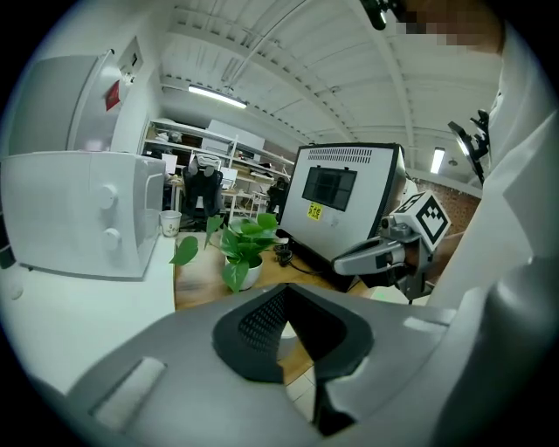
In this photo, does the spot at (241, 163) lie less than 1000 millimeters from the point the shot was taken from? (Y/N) N
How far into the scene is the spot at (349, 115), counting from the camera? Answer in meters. Approx. 2.176 meters
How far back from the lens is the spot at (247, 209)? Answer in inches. Approx. 135.5 inches
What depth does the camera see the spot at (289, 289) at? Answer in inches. Approx. 4.1 inches
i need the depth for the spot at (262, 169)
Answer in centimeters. Approx. 343.1 centimeters
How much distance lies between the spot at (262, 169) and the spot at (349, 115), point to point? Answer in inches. Approx. 98.1 inches
